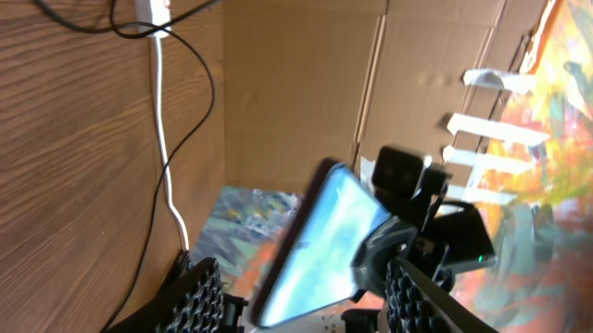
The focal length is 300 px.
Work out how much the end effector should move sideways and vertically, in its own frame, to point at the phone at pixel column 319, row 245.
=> right: 0.011 metres and down: 0.025 metres
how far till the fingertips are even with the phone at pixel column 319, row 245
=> around 0.042 metres
